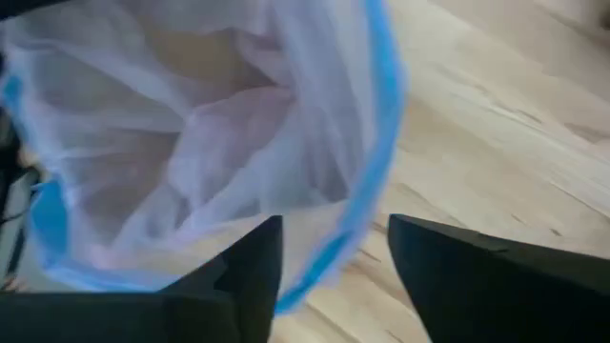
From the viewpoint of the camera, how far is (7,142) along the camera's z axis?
541 millimetres

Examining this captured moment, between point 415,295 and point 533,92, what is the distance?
328 mm

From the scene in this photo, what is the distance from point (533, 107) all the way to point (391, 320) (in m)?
0.312

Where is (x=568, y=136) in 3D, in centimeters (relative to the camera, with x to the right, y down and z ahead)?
(27.1, -3.8, 31.4)

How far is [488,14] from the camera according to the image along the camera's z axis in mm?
313

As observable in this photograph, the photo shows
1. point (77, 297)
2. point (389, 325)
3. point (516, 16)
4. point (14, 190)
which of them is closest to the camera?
point (77, 297)

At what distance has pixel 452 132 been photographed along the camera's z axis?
0.344 metres

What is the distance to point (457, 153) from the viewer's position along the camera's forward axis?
1.139 ft

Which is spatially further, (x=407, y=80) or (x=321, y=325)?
(x=321, y=325)

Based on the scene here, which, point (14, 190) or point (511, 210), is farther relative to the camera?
point (14, 190)

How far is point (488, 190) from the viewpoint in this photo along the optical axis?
345 millimetres

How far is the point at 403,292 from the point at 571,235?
0.198 m

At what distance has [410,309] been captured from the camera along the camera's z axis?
40.7 cm

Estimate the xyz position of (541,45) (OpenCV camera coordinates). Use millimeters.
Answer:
(237, -129, 306)

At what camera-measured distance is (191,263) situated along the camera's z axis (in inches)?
17.93

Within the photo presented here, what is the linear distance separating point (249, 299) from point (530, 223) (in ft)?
1.238

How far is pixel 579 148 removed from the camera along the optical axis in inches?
12.33

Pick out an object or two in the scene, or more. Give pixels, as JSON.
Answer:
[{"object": "blue strip", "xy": [333, 257]}]
